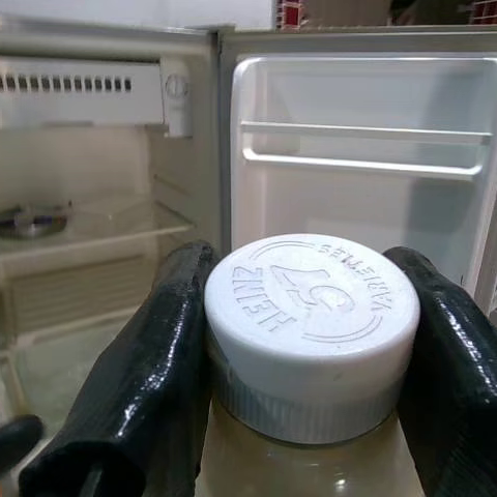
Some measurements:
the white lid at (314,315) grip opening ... 0.031 m
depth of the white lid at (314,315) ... 0.066 m
